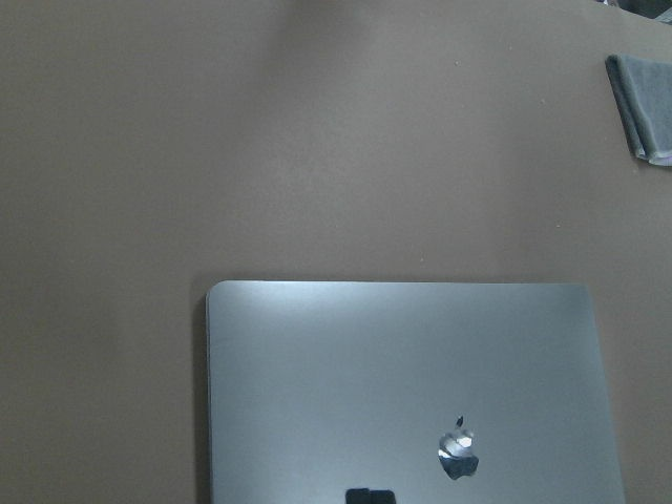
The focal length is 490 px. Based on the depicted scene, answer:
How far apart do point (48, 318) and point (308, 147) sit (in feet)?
0.616

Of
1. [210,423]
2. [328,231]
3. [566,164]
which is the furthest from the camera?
[566,164]

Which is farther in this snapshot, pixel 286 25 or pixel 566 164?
pixel 566 164

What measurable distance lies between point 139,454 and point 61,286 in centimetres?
9.5

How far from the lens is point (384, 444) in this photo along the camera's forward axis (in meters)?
0.297

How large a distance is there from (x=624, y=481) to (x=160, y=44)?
46.9 centimetres

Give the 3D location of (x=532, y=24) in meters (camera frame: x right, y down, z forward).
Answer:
(0.195, -0.228, 0.483)

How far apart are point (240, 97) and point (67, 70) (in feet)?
0.332

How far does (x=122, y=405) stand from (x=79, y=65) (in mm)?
195

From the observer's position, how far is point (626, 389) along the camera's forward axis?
41.3 centimetres

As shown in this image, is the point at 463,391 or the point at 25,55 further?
the point at 463,391

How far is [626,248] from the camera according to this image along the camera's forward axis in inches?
18.06

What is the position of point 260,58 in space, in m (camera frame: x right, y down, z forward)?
(-0.052, -0.136, 0.338)

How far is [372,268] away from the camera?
334 millimetres

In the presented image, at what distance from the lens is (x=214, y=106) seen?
12.36 inches

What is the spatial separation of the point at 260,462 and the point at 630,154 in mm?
468

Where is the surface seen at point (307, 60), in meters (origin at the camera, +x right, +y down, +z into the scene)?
(-0.021, -0.141, 0.354)

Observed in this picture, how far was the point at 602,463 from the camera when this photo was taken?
14.54 inches

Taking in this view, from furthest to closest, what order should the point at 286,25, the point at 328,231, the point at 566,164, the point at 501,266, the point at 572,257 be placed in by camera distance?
1. the point at 566,164
2. the point at 572,257
3. the point at 501,266
4. the point at 286,25
5. the point at 328,231

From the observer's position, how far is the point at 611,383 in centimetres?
40.6

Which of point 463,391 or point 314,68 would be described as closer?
point 463,391

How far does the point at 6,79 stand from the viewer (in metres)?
0.265

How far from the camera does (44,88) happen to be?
27.2 cm
